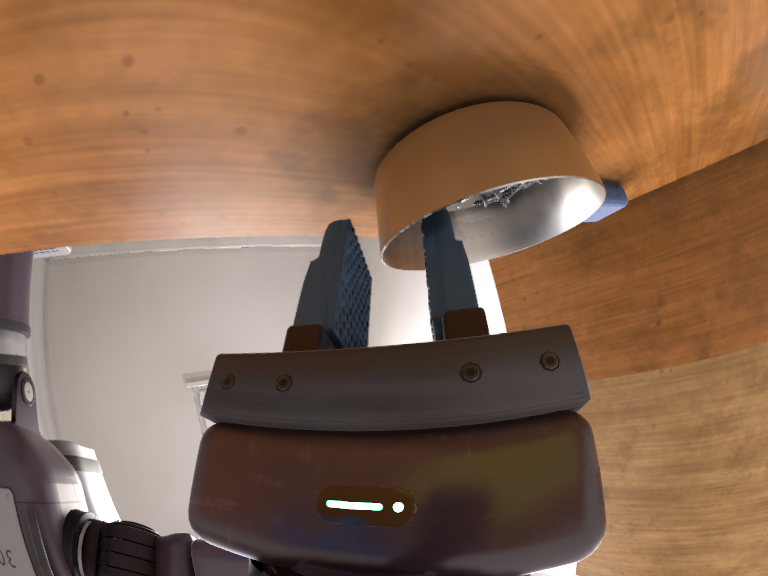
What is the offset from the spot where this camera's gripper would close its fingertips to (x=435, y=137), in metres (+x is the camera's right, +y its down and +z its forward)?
(0.012, -0.029, -0.043)

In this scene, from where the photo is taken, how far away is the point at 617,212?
25.6cm

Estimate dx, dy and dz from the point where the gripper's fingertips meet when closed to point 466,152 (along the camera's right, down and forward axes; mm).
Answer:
(20, -22, -50)

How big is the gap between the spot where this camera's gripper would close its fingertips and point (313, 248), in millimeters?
2219

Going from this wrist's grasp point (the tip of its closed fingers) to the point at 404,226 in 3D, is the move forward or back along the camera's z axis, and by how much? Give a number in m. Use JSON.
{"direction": "back", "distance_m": 0.037}

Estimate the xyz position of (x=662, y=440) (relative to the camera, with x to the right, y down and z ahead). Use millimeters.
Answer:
(310, 170, 207)

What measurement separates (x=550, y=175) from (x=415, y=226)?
0.094 meters

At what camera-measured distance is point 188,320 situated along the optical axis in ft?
5.337

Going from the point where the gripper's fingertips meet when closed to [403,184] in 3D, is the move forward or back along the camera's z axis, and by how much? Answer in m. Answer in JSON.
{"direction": "back", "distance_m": 0.035}

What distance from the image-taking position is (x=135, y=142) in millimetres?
62

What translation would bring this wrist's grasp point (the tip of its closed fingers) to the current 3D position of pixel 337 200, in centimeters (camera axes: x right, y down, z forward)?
(-2.6, -2.3, 0.7)

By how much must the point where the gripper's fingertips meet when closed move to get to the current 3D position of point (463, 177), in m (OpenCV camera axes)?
(0.018, -0.013, -0.051)

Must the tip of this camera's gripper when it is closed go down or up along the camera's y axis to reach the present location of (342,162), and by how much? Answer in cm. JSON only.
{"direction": "up", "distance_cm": 3.0}

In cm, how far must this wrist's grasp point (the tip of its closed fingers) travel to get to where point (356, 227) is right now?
5.3

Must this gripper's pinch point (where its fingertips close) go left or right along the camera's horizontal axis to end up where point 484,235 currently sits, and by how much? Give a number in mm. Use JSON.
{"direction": "right", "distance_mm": 54}

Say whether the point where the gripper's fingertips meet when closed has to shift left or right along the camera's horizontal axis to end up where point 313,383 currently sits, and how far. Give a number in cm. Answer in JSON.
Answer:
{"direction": "left", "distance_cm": 2.0}

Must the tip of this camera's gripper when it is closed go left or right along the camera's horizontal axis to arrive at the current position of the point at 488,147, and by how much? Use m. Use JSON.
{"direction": "right", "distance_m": 0.026}

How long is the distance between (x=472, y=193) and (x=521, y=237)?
9.8cm

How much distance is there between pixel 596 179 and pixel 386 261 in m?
0.090

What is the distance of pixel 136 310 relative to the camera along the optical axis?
1439 millimetres
